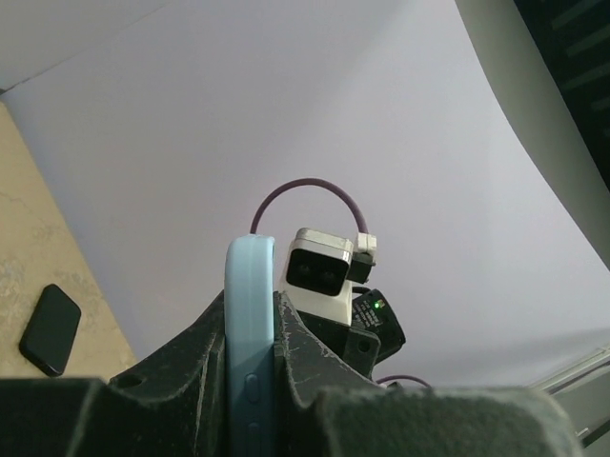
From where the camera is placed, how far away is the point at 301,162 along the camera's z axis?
2.725ft

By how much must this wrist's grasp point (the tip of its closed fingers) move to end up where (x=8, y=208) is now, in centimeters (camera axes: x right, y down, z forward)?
(-45.9, -5.9, 47.4)

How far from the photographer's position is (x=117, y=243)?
80.5cm

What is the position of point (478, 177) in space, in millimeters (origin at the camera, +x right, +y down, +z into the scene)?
(351, -103, 855)

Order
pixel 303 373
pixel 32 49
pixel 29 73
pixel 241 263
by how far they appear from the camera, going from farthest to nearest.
pixel 29 73
pixel 32 49
pixel 241 263
pixel 303 373

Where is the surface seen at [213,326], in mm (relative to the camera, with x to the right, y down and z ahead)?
(-24, 26, 105)

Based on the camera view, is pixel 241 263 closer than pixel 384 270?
Yes

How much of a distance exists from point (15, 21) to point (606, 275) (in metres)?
1.184

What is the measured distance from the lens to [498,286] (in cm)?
84.3

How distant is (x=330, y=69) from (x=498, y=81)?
178.2 cm

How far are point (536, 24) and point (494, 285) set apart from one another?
203.1 cm

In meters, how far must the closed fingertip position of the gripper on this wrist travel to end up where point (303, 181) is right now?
0.690

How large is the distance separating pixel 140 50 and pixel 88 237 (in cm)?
39.6

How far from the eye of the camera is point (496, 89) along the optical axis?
7.389 feet

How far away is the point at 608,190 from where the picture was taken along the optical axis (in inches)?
91.11

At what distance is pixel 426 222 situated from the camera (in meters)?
0.844

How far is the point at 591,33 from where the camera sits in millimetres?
2044

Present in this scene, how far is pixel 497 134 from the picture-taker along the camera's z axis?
86.3 centimetres

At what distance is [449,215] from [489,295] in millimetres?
178

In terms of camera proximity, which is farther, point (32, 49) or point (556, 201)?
point (556, 201)

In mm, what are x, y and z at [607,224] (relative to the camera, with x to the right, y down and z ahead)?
(1616, -22, 2291)

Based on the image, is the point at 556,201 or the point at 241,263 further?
the point at 556,201

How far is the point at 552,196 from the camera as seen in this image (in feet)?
2.831

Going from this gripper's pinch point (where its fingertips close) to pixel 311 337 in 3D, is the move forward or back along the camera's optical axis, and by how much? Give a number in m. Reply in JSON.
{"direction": "back", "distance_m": 0.048}

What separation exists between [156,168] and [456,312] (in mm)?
670

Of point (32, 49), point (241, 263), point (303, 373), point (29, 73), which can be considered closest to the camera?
point (303, 373)

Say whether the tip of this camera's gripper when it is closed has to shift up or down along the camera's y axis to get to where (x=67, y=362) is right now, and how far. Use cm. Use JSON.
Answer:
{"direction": "down", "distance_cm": 17.4}
